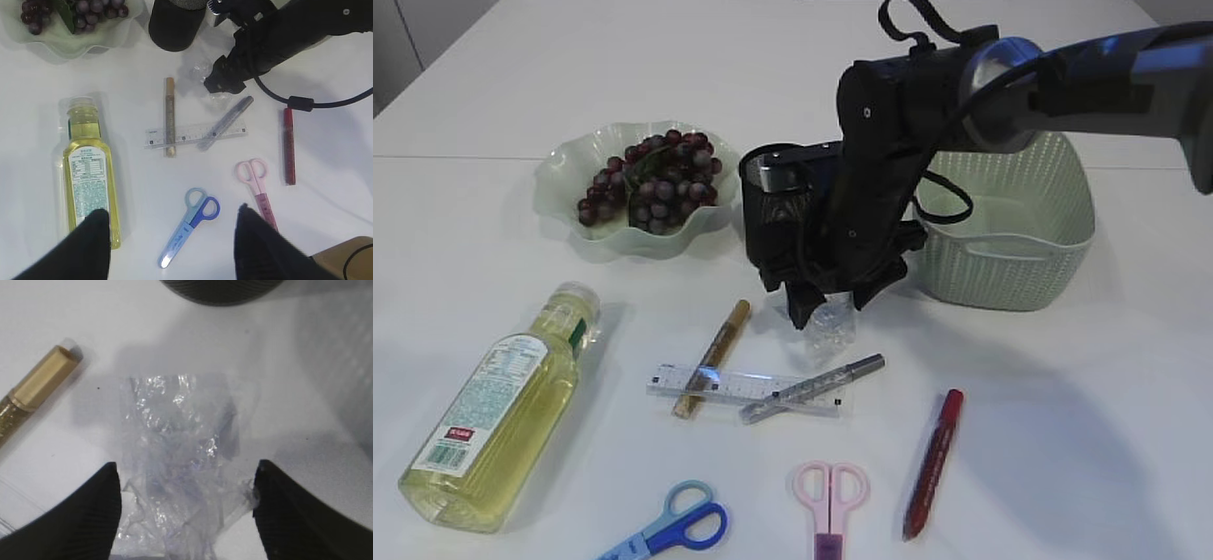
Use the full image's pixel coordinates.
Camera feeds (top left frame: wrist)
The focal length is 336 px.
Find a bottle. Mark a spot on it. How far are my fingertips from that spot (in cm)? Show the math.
Where the fingertips would meet: at (173, 231), depth ≈ 12.0 cm
Bottle: at (88, 175), depth ≈ 40.8 cm
Forward = object depth - fingertip depth = 40.8 - 12.0 = 28.8 cm
Right of the fingertips ≈ -9.8 cm
Down from the fingertips ≈ 0.8 cm
Total distance = √(forward² + right² + down²) = √(28.8² + (-9.8)² + 0.8²) = 30.4 cm
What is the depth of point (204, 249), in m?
0.473
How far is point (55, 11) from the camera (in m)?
0.517
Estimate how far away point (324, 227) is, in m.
0.522
